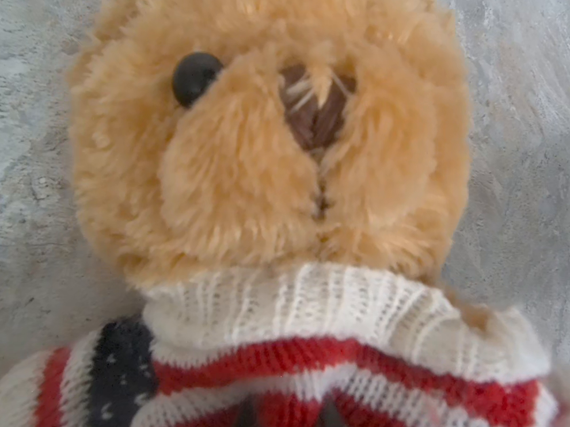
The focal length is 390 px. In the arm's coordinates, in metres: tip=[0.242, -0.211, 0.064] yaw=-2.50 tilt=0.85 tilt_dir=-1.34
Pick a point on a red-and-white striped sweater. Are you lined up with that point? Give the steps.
Red-and-white striped sweater: pixel (349, 362)
Where the gripper would land, going straight down: (214, 383)
Error right in the image ~ 0.008 m
Error up in the image ~ 0.013 m
Image right, in the arm's axes = (cos(yaw), sin(yaw)) = (cos(-2.50), sin(-2.50)) = (-0.801, -0.598)
Image up, in the arm's axes = (-sin(yaw), cos(yaw)) = (0.598, -0.801)
Move = error right * image right + error up * image up = 0.008 * (-0.801, -0.598) + 0.013 * (0.598, -0.801) = (0.001, -0.015) m
New position = tip + move = (0.242, -0.211) + (0.001, -0.015) = (0.243, -0.226) m
Distance to move = sqrt(0.001**2 + (-0.015)**2) = 0.015 m
Lined up (within 0.02 m)? 0.015 < 0.02, so yes
